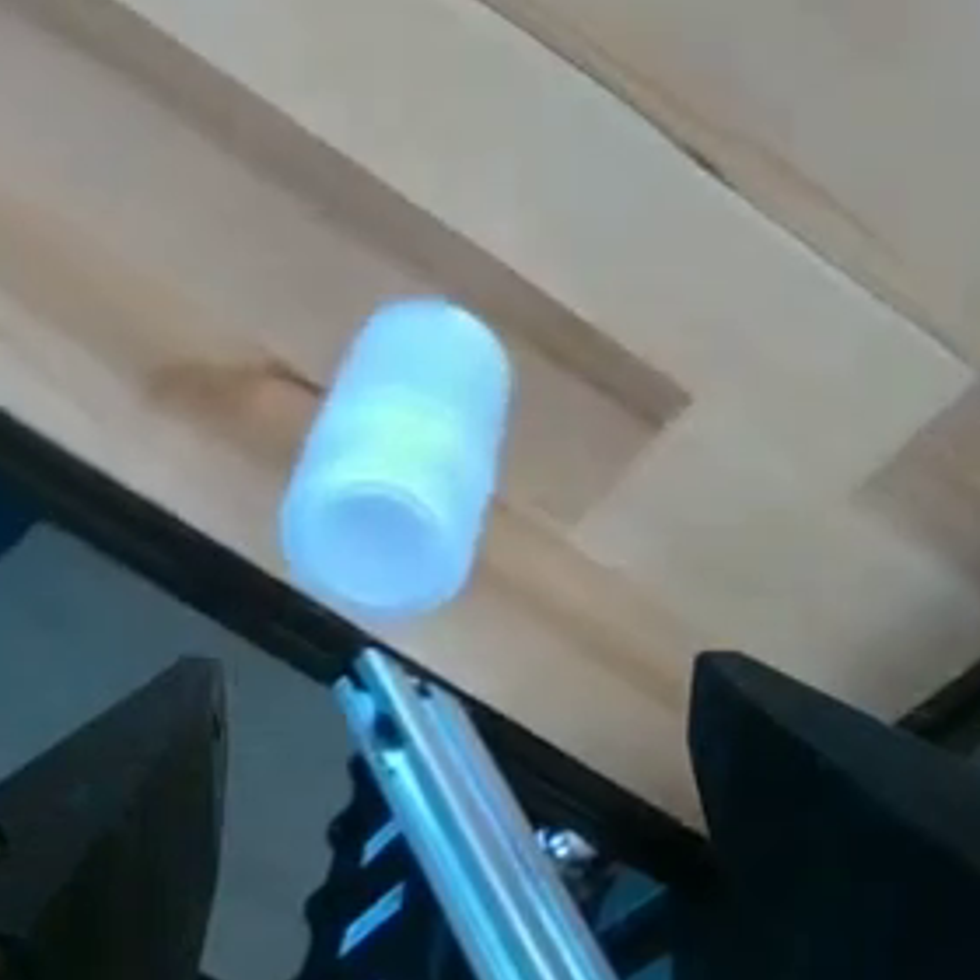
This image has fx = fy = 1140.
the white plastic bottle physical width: 3cm.
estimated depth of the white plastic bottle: 17cm.
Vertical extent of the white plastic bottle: 6cm.
